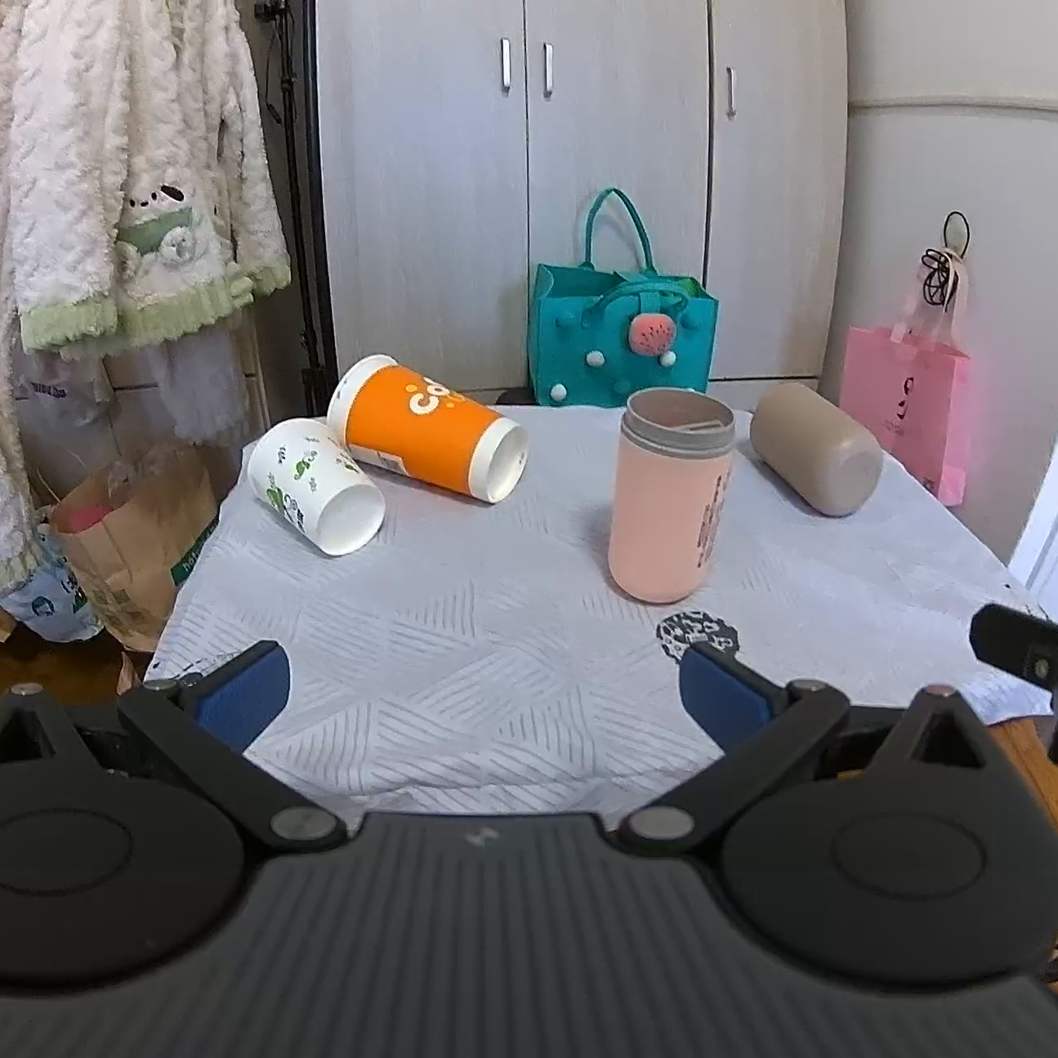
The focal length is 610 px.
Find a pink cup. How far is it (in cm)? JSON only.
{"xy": [676, 436], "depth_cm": 28.6}
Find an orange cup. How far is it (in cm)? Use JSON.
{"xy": [399, 421], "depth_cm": 43.5}
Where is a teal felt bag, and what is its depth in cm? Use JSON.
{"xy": [609, 337], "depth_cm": 91.2}
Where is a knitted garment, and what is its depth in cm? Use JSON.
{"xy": [64, 193], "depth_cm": 45.9}
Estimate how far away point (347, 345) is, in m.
1.057
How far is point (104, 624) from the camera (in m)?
0.994
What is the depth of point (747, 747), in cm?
7.2
